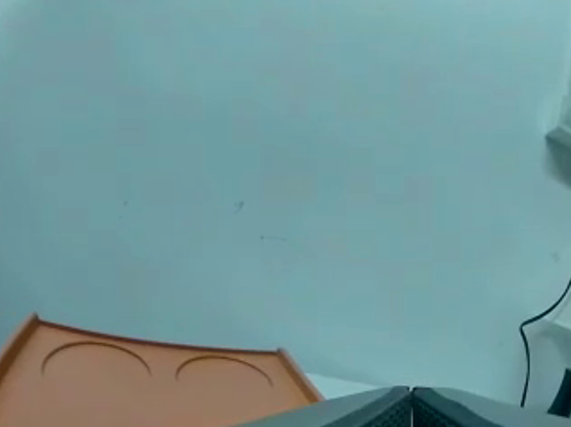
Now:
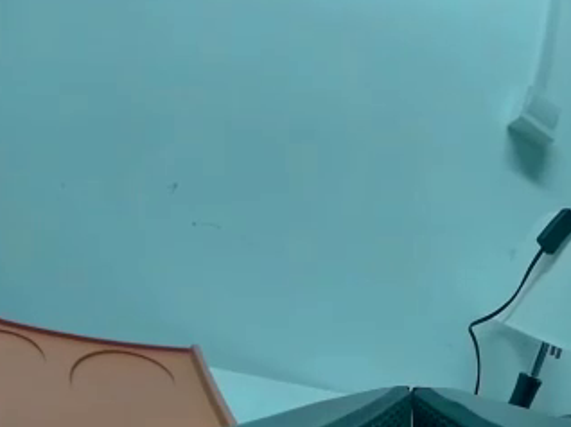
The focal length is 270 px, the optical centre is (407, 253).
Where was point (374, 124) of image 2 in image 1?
[424, 142]
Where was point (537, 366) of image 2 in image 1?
out of view
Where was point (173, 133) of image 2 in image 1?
[236, 156]
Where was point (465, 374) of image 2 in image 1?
[516, 370]
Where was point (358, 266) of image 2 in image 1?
[415, 273]
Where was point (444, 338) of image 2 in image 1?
[496, 336]
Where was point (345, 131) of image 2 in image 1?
[398, 150]
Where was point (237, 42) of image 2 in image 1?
[289, 69]
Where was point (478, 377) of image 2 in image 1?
[527, 373]
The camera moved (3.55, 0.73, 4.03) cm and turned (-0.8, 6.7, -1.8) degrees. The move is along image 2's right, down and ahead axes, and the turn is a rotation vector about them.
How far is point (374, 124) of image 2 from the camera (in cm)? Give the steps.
Match in image 1: (424, 142)
Lens distortion: too large to triangulate
Depth ≈ 41.5 cm
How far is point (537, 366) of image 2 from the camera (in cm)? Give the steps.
Match in image 1: out of view, so can't triangulate
Depth ≈ 36.0 cm
